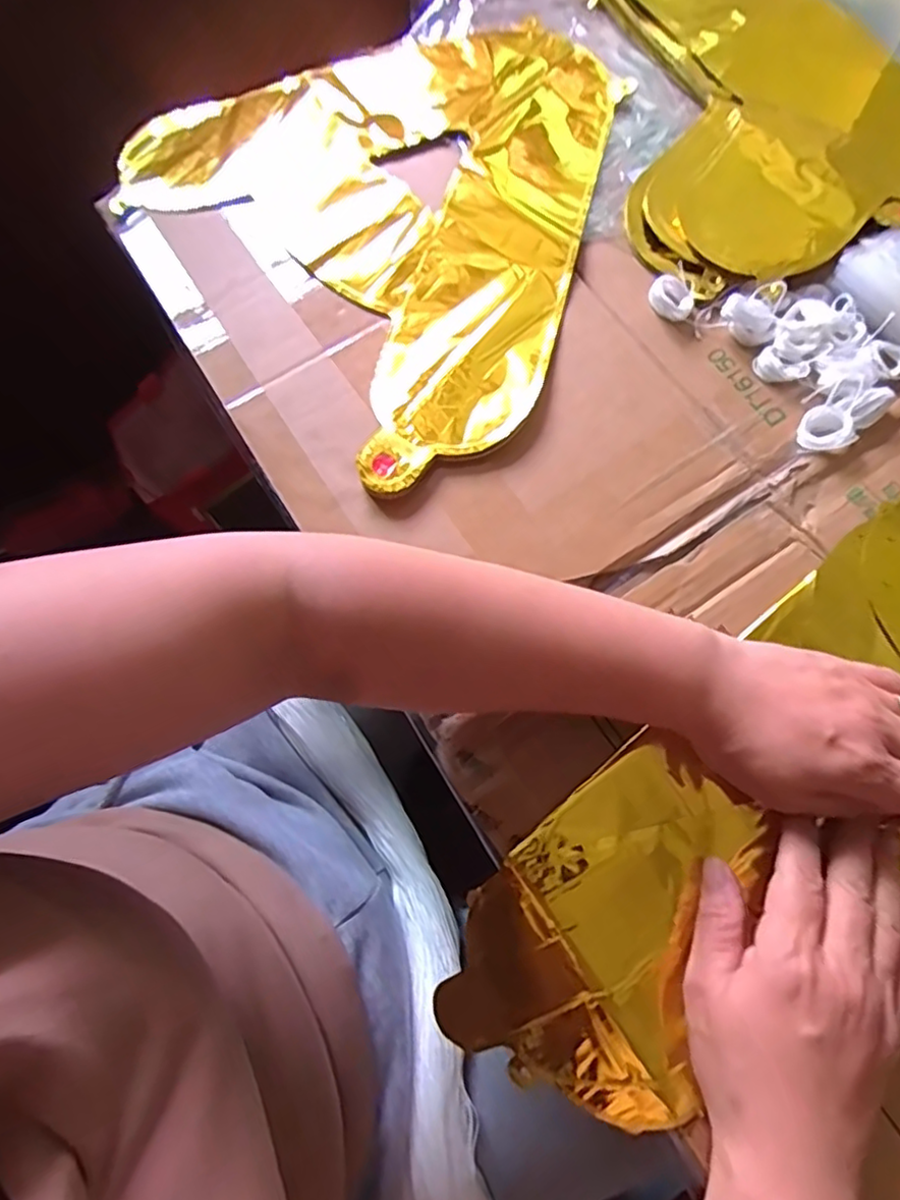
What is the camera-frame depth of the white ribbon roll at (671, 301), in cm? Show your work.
Edges: (672, 274), (672, 323)
True size across the line of sight ≈ 3.1 cm
Size in the image = 323 - 274 = 49 px
Focal length ≈ 650 px
Distance = focal length * true size / size in the image = 650 * 3.1 / 49 = 41.1 cm
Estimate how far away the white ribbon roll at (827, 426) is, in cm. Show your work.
Edges: (796, 434), (857, 434)
True size across the line of sight ≈ 3.6 cm
Size in the image = 857 - 796 = 61 px
Distance = focal length * true size / size in the image = 650 * 3.6 / 61 = 38.4 cm
